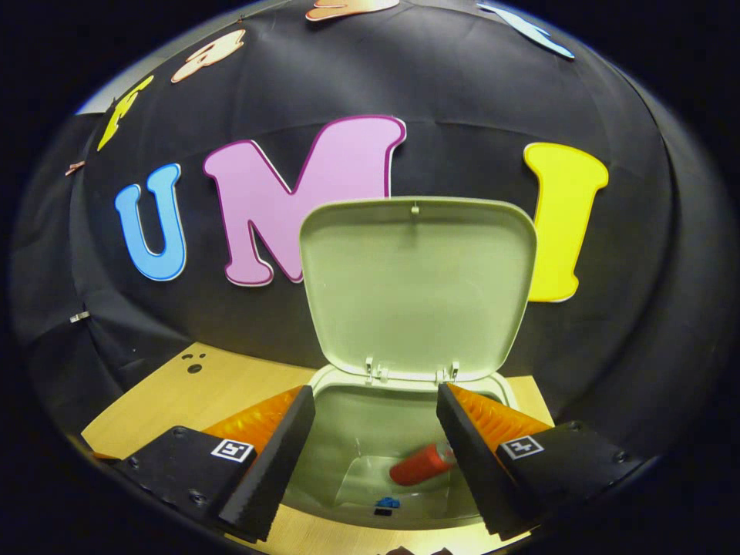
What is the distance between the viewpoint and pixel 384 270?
204 mm

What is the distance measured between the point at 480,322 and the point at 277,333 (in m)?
0.482

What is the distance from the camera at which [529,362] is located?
447 mm

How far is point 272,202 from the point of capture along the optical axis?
1.199ft

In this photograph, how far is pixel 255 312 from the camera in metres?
0.523

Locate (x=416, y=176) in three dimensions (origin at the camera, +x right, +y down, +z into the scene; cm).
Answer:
(6.3, -15.8, 31.0)

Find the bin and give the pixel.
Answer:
(404, 432)

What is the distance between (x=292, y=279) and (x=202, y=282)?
0.275 metres

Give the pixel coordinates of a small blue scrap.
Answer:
(386,502)

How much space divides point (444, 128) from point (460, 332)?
294mm

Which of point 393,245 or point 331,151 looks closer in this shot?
point 393,245

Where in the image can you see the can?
[422,464]

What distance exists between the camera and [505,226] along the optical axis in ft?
0.523

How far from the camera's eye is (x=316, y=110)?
285 millimetres

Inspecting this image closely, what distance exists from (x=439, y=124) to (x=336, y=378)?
1.286ft

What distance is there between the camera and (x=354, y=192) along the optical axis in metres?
0.335

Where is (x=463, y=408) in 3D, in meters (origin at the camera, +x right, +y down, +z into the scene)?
(0.049, 0.077, 0.106)

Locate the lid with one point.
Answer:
[417,285]

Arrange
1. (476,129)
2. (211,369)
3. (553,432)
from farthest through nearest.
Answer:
(211,369)
(476,129)
(553,432)

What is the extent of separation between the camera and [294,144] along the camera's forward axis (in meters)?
0.315

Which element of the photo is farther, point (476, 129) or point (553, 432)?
point (476, 129)
